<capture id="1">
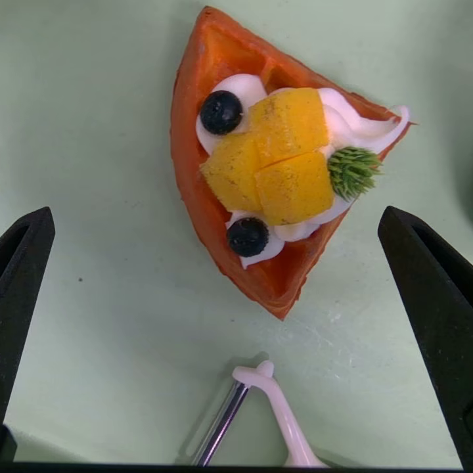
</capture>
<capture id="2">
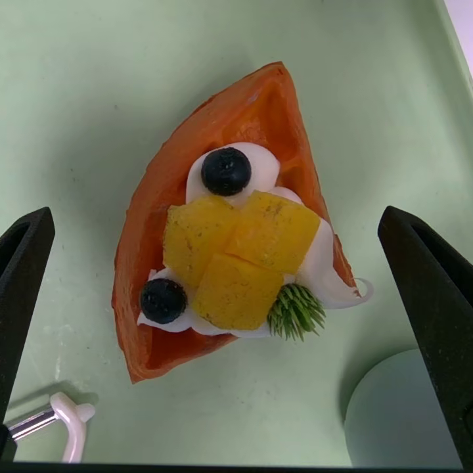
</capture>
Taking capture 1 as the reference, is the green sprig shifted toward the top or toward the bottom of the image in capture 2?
toward the bottom

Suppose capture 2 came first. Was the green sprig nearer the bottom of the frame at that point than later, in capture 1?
yes

